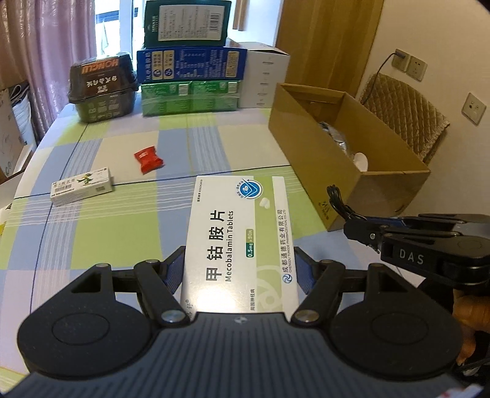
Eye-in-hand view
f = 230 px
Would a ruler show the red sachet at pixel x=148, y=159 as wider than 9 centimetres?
No

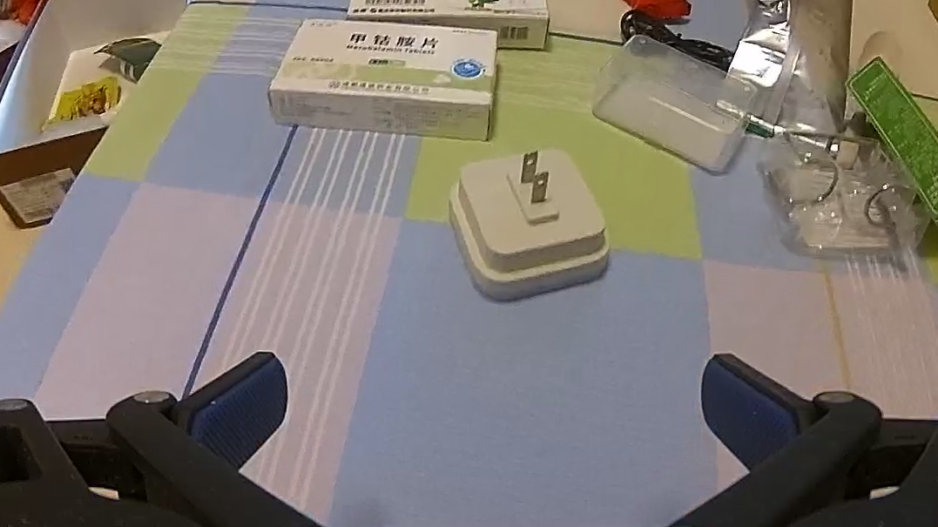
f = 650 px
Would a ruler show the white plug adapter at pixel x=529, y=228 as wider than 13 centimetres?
No

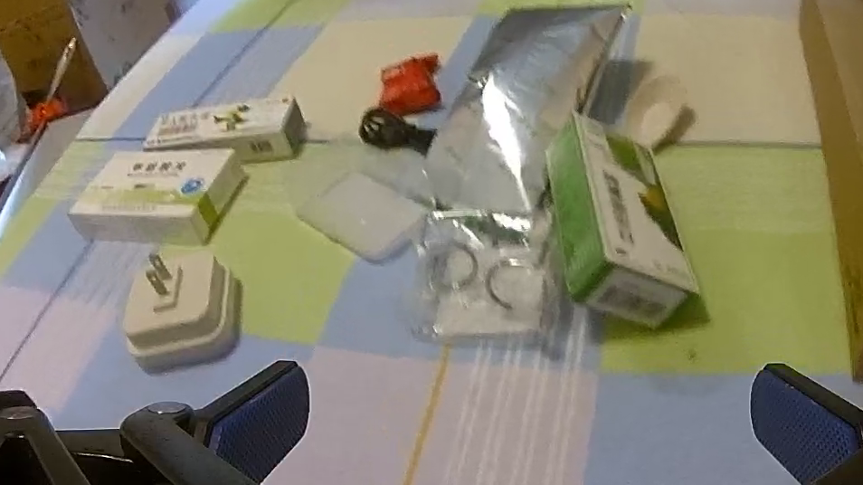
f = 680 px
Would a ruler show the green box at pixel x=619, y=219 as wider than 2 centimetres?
Yes

